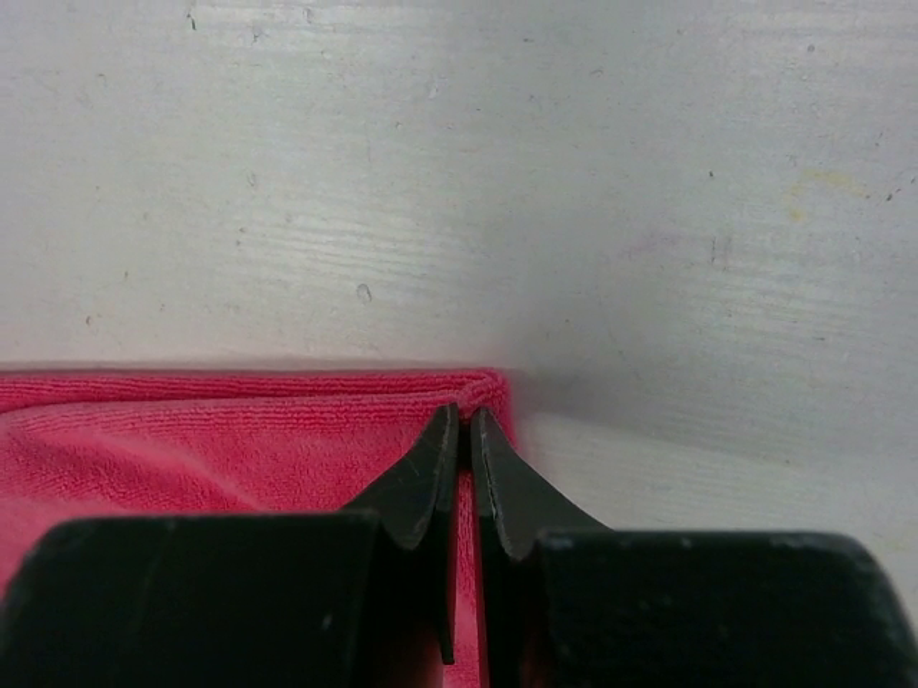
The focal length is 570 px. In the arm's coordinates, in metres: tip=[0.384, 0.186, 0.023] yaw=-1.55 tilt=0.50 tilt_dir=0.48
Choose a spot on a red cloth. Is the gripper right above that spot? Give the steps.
Red cloth: pixel (109, 443)
Spot straight below the gripper: (477, 396)
Offset right in the image ≈ -0.126 m
Offset up in the image ≈ -0.028 m
Image right, in the arm's axes = (cos(yaw), sin(yaw)) = (cos(-1.55), sin(-1.55)) = (0.021, -1.000)
Image up, in the arm's axes = (-sin(yaw), cos(yaw)) = (1.000, 0.021)
Move = offset right * image right + offset up * image up = -0.126 * (0.021, -1.000) + (-0.028) * (1.000, 0.021) = (-0.031, 0.125) m
Goal = tip + move = (0.384, 0.186) + (-0.031, 0.125) = (0.353, 0.311) m
Distance to move = sqrt((-0.031)^2 + 0.125^2) = 0.129 m
Lined up (within 0.02 m)? 0.129 >= 0.02, so no
